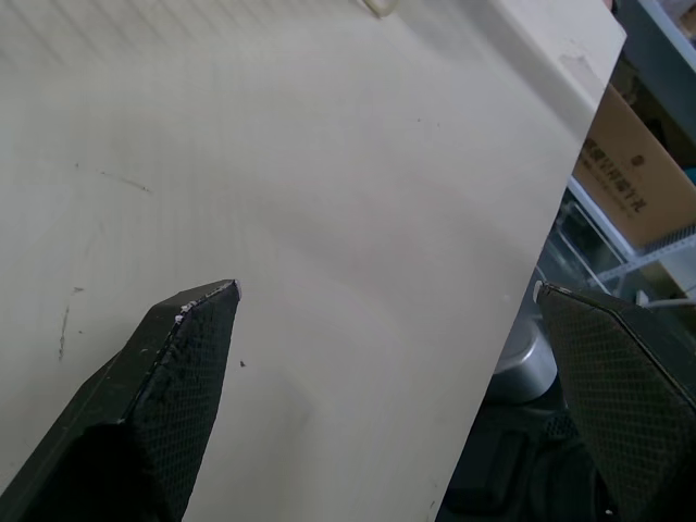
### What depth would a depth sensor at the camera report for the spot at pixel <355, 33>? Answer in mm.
222 mm

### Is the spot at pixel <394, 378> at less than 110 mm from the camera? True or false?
false

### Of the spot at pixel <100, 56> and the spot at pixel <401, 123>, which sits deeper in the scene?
the spot at pixel <401, 123>

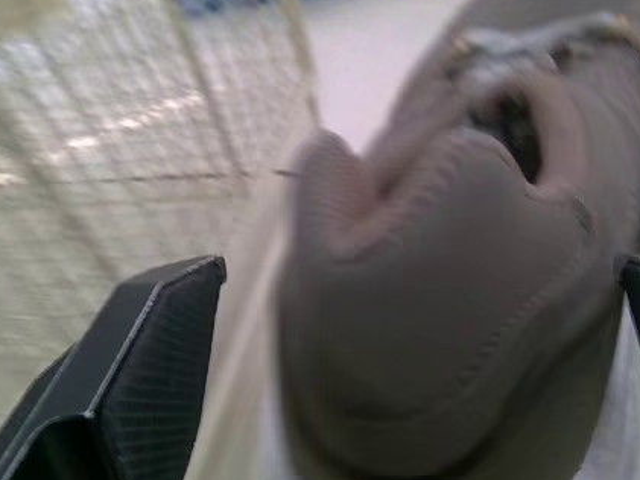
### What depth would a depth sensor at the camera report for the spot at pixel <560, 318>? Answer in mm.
85 mm

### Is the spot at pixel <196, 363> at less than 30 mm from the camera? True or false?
false

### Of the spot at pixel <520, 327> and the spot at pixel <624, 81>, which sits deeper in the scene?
the spot at pixel <624, 81>

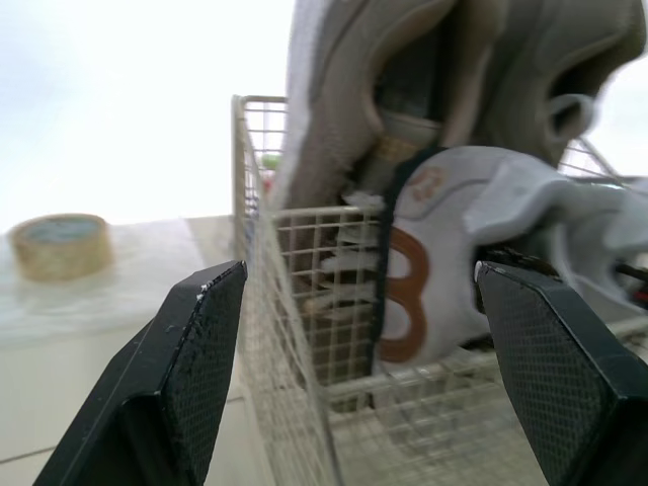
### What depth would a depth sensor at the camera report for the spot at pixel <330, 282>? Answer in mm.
232 mm

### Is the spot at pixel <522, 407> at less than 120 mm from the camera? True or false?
true

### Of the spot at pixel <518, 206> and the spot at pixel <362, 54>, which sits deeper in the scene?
the spot at pixel <362, 54>

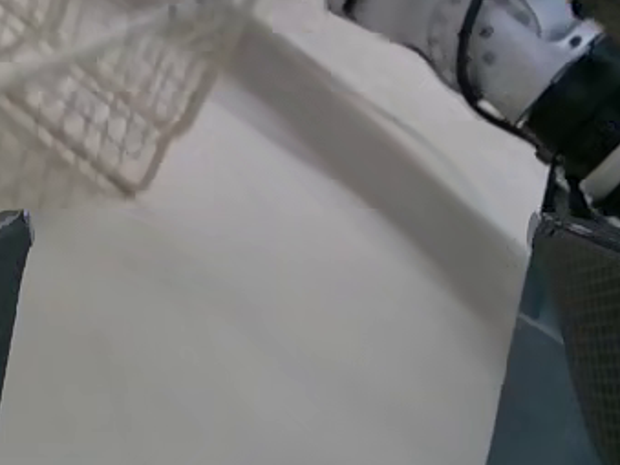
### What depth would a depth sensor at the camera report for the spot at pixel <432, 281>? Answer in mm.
344 mm

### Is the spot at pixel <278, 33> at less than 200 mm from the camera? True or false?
false

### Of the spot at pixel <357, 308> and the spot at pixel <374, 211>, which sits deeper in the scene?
the spot at pixel <374, 211>

